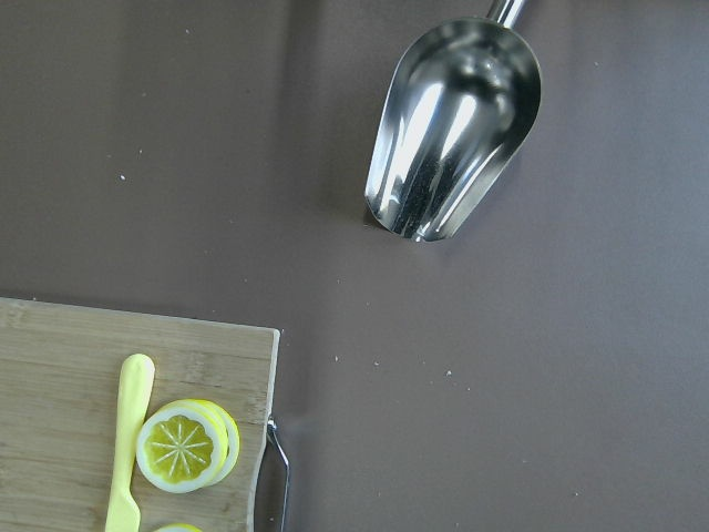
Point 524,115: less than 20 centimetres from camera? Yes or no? No.
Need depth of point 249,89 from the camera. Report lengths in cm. 37.8 centimetres, roughly.
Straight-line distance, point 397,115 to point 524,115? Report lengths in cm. Around 8.3 centimetres.
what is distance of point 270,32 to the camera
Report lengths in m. Close to 0.379 metres.
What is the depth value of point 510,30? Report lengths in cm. 31.8 centimetres.
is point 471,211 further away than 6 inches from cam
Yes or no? Yes.
